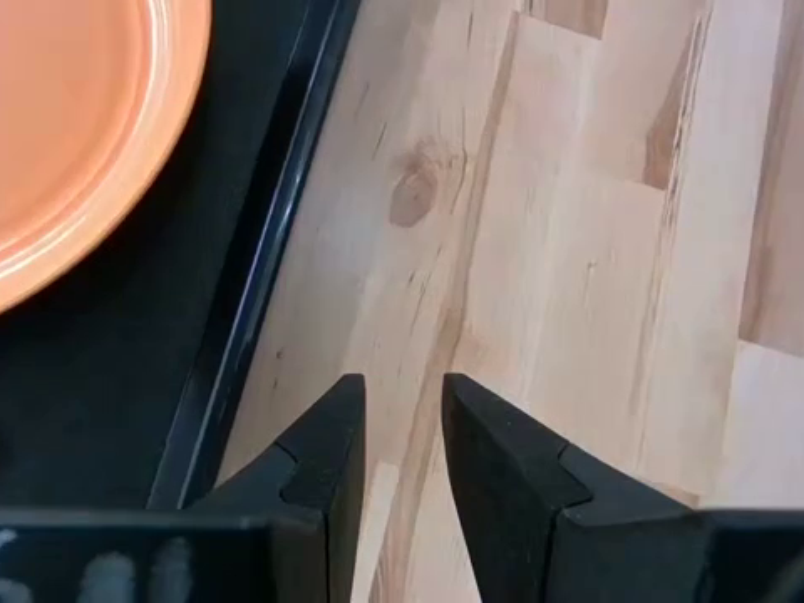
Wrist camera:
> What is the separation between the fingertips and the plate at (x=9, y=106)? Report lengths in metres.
0.200
